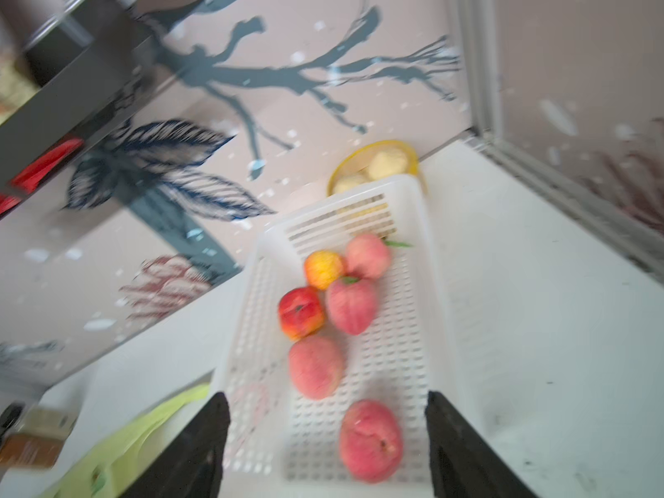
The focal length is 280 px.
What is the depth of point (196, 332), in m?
0.554
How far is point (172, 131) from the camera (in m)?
0.472
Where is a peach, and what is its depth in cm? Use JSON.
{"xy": [371, 440], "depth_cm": 25.6}
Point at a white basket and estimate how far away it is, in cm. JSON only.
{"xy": [280, 455], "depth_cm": 33.4}
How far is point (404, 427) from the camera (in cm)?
29.3
